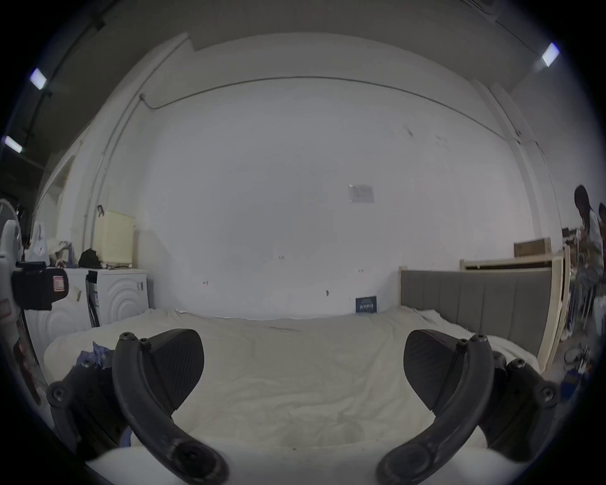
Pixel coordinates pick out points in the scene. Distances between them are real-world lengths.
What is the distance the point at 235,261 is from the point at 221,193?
23.93 inches

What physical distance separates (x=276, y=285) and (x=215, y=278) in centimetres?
50.8

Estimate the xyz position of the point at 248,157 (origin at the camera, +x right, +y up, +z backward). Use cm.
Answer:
(-48.8, 77.2, -145.8)

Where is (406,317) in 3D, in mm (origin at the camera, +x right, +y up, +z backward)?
(639, -462, -923)

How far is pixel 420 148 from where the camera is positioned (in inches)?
59.22

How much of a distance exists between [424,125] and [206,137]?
8.345ft

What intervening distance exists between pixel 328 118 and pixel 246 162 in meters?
0.943

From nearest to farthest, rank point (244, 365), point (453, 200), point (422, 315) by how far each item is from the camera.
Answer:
1. point (244, 365)
2. point (422, 315)
3. point (453, 200)

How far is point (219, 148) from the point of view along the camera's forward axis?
147.2 cm

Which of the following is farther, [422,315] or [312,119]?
[312,119]

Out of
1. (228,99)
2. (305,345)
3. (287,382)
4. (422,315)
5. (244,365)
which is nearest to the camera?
(287,382)

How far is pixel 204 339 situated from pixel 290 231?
956 millimetres

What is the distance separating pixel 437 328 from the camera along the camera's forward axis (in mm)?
636

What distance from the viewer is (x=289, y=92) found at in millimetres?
1596

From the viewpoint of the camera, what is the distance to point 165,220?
137.0 cm

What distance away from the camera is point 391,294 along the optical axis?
1.318 metres

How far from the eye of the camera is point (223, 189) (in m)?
1.413

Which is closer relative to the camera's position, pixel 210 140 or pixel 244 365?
pixel 244 365

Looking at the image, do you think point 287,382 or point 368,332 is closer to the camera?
point 287,382

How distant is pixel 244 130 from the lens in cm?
150.3

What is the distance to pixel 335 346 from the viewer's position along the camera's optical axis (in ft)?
2.385

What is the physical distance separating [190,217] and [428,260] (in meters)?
2.163

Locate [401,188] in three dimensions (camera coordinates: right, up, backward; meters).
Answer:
(0.908, 0.501, -1.441)
